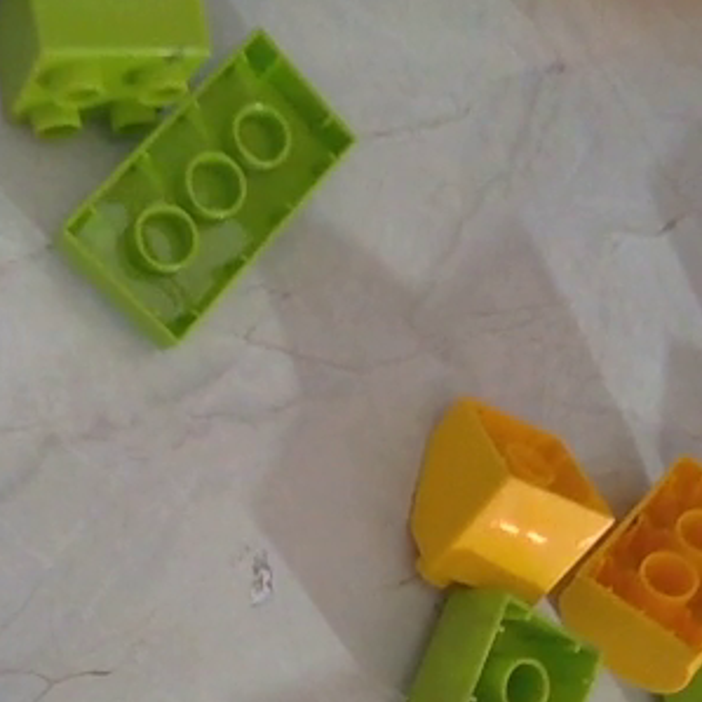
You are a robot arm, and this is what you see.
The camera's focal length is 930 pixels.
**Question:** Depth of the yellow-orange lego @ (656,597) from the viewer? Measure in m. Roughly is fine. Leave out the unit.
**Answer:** 0.21

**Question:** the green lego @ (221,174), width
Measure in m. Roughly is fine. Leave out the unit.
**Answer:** 0.03

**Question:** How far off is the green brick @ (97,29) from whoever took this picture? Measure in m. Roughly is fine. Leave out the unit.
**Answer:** 0.16

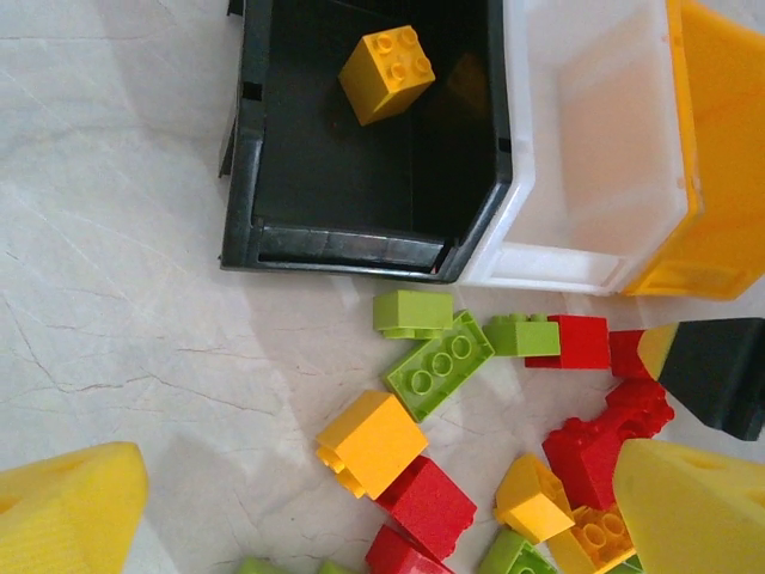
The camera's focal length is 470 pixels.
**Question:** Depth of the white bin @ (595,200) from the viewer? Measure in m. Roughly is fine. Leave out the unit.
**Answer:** 0.30

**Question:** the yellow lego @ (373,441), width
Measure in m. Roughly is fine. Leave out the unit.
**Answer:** 0.05

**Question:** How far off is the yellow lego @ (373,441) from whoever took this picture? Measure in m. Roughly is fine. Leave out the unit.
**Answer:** 0.22

